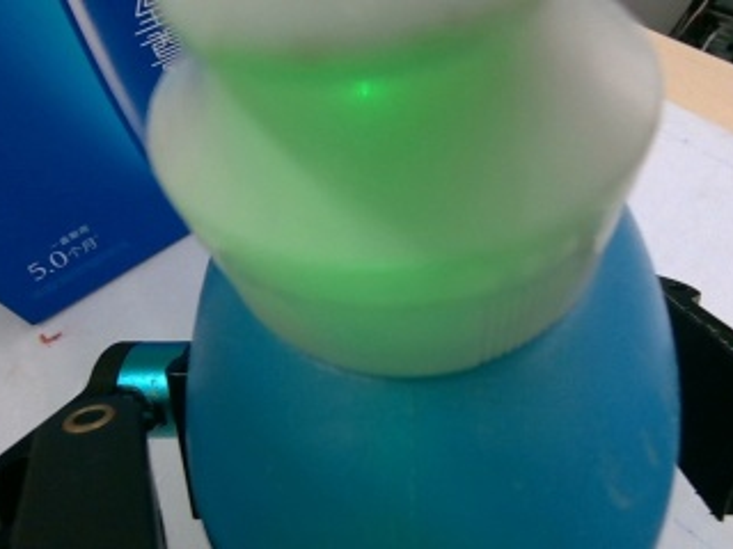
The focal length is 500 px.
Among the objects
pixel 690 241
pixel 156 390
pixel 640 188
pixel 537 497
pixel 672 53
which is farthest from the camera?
pixel 672 53

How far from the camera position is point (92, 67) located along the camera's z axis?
0.666ft

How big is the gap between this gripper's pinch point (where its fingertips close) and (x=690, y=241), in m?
0.192

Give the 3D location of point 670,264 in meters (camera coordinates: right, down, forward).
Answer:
(0.147, -0.005, 0.230)

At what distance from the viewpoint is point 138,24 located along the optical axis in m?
0.202

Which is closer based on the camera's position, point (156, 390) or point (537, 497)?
point (537, 497)

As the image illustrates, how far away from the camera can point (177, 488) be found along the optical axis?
20.7 centimetres

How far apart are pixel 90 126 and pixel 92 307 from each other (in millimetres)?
96

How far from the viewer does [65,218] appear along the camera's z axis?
0.771 feet

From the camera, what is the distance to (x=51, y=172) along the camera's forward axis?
8.62 inches

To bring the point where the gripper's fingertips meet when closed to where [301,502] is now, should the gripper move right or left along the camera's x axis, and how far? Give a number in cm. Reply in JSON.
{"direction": "left", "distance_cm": 2.4}

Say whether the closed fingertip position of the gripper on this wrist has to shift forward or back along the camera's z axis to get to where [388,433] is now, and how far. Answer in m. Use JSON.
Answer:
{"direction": "back", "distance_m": 0.054}

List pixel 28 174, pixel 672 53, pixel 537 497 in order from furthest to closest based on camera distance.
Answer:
pixel 672 53
pixel 28 174
pixel 537 497

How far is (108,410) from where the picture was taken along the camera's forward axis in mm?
72

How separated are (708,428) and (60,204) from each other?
9.89 inches

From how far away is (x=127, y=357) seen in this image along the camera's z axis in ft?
0.288

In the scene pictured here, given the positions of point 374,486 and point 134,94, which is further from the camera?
point 134,94

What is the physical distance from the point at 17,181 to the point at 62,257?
4.4 centimetres

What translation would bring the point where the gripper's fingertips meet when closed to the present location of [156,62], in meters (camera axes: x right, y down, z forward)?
(-0.104, -0.096, 0.103)

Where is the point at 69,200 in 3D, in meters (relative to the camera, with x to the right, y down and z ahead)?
(-0.132, -0.033, 0.231)

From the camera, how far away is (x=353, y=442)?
0.058 m

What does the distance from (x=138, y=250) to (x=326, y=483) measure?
0.797 ft

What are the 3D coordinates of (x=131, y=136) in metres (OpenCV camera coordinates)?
(-0.104, -0.062, 0.228)

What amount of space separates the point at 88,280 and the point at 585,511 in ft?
0.876

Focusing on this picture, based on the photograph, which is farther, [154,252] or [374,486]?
[154,252]

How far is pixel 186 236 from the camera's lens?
28.3 centimetres
